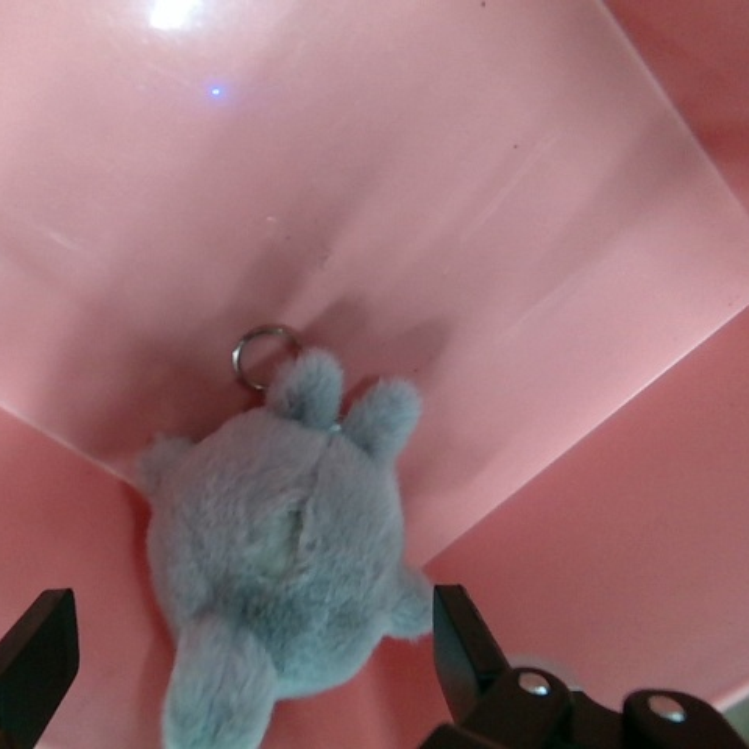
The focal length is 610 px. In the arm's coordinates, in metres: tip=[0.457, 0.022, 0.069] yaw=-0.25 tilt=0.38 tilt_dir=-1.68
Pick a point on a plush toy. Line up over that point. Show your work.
Plush toy: pixel (283, 581)
Spot straight below the gripper: (255, 595)
Offset right in the picture ≈ 0.008 m
Offset up in the picture ≈ 0.002 m
Picture right, in the arm's axes = (cos(yaw), sin(yaw)) = (cos(-0.25), sin(-0.25)) = (0.969, -0.247)
Picture up, in the arm's axes = (-sin(yaw), cos(yaw)) = (0.247, 0.969)
Move = offset right × picture right + offset up × picture up = 0.008 × (0.969, -0.247) + 0.002 × (0.247, 0.969) = (0.008, 0.000) m
Target = tip + move = (0.457, 0.022) + (0.008, 0.000) = (0.465, 0.022) m
Length of the move = √(0.008² + 0.000²) = 0.008 m
Lined up before the move (within 0.02 m)? 0.008 < 0.02, so yes
